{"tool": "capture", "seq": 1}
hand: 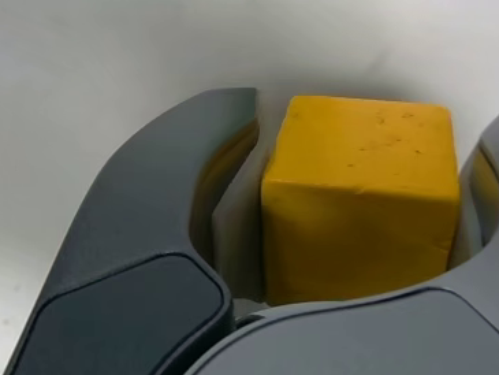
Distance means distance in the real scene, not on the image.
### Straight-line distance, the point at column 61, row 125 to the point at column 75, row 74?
2.6 cm

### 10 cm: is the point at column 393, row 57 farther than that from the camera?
Yes

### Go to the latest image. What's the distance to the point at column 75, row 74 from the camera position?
21.5 cm

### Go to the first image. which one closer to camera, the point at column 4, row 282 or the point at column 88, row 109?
The point at column 88, row 109

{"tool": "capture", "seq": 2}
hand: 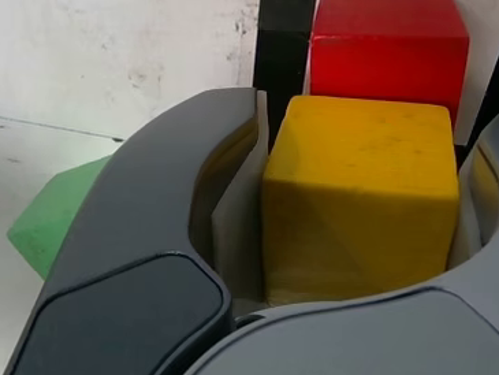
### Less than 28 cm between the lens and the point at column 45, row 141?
Yes

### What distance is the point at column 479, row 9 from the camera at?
16.2 cm

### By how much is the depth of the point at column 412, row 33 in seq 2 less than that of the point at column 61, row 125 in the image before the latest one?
9.4 cm

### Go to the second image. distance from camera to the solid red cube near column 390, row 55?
13.5 cm

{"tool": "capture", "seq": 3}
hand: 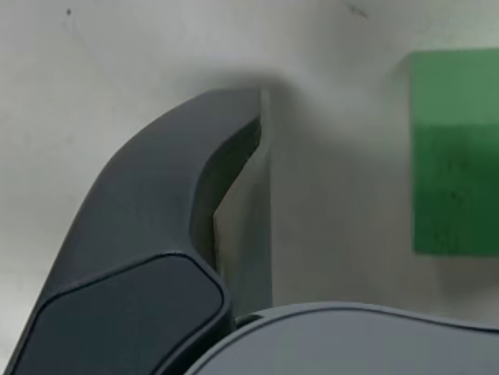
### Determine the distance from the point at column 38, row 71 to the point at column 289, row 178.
8.9 cm

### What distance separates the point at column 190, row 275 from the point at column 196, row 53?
10.0 cm

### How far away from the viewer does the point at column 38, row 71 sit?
17.3 cm

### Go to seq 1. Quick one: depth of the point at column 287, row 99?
21.4 cm

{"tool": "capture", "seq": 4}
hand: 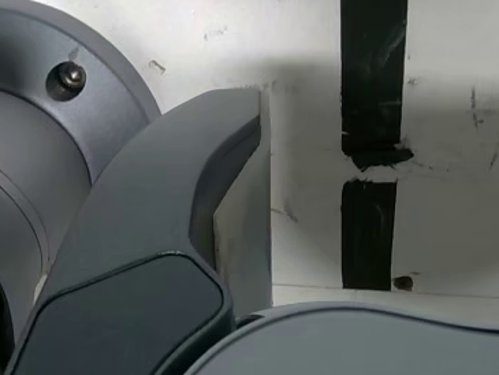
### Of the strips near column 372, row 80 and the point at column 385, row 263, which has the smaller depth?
The strips near column 372, row 80

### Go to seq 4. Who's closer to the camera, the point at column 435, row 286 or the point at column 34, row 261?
The point at column 34, row 261

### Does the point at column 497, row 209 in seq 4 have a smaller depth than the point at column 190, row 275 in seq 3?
No

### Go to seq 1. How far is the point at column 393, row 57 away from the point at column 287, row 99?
4.4 cm

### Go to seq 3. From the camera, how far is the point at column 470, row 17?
13.6 cm

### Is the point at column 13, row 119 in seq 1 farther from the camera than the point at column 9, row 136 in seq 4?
Yes

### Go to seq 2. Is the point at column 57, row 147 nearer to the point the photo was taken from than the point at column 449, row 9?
No

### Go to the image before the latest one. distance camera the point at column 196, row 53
15.8 cm

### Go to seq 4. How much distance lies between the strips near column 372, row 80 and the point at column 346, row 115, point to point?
1.5 cm

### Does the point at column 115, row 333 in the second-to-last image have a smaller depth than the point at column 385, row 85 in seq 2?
Yes

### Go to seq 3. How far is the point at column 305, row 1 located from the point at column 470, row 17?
4.3 cm

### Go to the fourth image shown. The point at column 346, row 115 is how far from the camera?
17.8 cm

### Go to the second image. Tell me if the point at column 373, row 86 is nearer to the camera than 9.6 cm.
No

